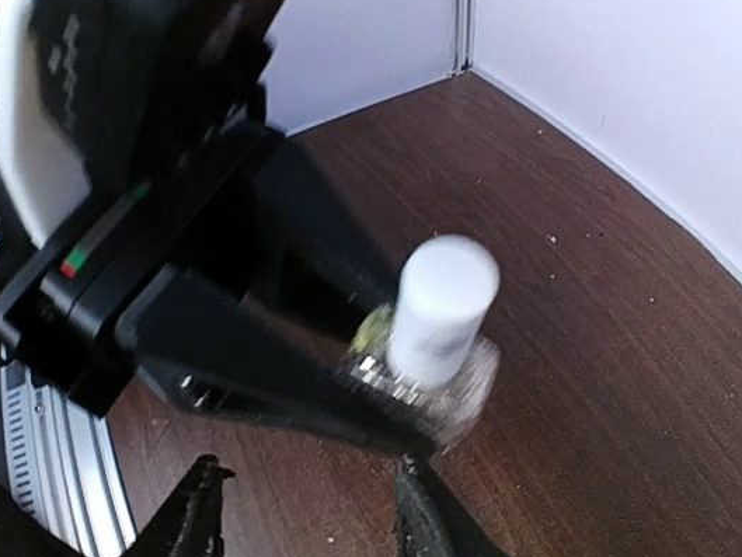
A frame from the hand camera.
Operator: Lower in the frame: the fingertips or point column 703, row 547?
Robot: point column 703, row 547
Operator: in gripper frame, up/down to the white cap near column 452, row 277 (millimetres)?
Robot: 50 mm up
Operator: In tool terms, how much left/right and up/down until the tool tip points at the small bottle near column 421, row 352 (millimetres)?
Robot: 20 mm to the right, then 32 mm up
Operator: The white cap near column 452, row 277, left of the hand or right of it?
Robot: right
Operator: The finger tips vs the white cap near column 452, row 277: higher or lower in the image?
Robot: lower
